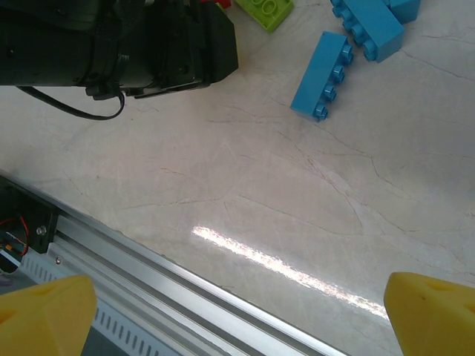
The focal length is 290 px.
> what's the in-plane offset to the lime green brick at (269,12) from the tool tip's line
2.9 cm to the right, 9.2 cm up
> Looking down from my wrist, is the light blue brick at (332,55) off to my left?
No
> How far is the lime green brick at (269,12) in front of your fingers, counting only the direction they point?
Roughly 23.2 cm
> How far forward until the jaws are level with the light blue brick at (332,55)?
Roughly 17.1 cm
